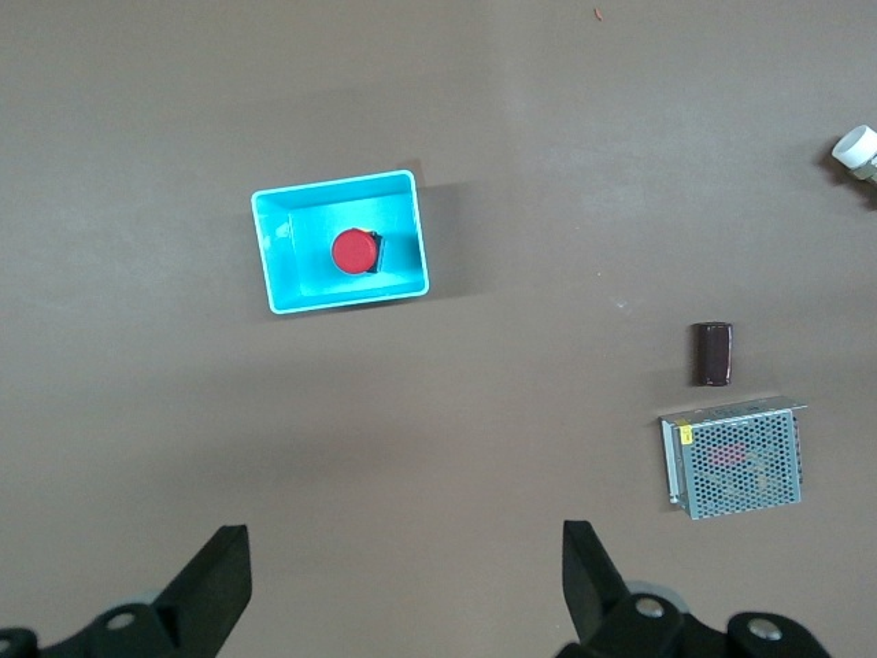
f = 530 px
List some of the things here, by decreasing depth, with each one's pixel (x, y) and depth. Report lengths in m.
1. blue plastic tray: [296, 226]; 0.533 m
2. black cylinder: [714, 342]; 0.519 m
3. metal power supply: [744, 455]; 0.517 m
4. red button: [354, 251]; 0.457 m

